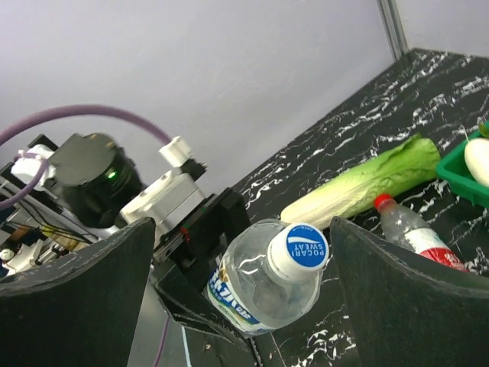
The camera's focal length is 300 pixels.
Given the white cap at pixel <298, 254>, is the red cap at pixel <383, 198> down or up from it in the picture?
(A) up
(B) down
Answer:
(A) up
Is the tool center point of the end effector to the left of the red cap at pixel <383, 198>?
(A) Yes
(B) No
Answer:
(A) Yes
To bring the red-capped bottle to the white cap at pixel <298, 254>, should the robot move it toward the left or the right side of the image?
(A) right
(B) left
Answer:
(B) left
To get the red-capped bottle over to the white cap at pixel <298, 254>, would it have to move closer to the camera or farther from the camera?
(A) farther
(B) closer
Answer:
(B) closer
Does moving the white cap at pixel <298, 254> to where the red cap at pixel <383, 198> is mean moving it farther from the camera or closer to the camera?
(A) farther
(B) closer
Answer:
(A) farther
